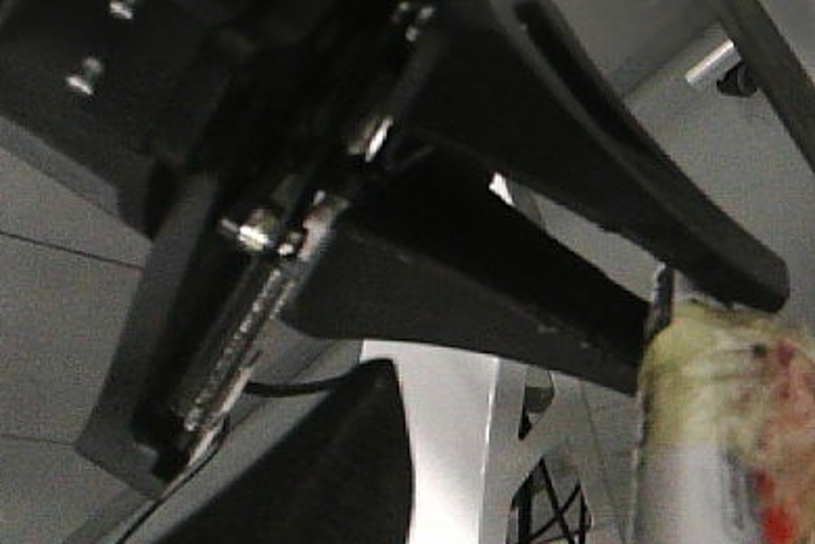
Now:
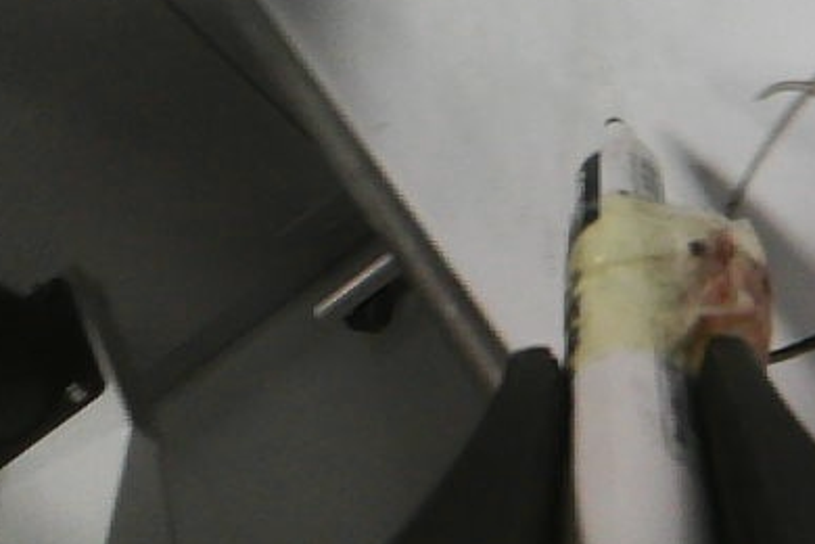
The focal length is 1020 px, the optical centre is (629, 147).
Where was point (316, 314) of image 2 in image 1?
[688, 80]
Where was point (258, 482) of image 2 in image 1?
hidden
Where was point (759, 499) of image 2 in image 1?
on the gripper
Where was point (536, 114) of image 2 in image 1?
out of view
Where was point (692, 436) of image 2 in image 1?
on the gripper
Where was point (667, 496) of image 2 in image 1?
moved
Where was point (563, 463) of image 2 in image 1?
on the gripper
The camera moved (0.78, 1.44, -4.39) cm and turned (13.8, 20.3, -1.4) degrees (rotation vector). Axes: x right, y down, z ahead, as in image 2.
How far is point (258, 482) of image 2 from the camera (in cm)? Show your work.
In image 1: hidden, so can't triangulate
Depth by eye ≈ 143.8 cm
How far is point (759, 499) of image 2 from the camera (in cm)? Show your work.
In image 1: it moves with the camera, so can't triangulate
Depth by eye ≈ 8.2 cm
